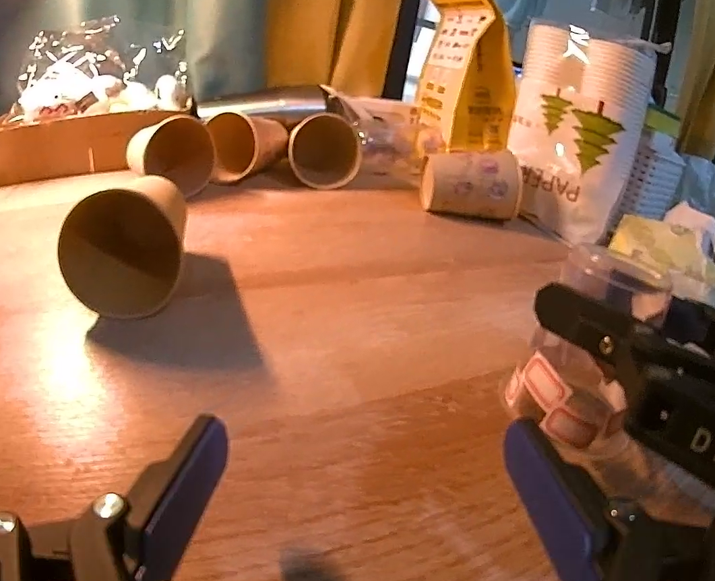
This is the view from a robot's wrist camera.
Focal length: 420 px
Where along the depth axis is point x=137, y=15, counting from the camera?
Around 40 centimetres

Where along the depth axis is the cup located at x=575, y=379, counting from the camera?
Around 15 centimetres

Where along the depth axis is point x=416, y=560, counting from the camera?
Around 11 centimetres

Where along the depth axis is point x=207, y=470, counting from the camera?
Around 9 centimetres

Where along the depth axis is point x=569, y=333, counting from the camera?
Around 14 centimetres

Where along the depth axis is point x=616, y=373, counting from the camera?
Around 11 centimetres

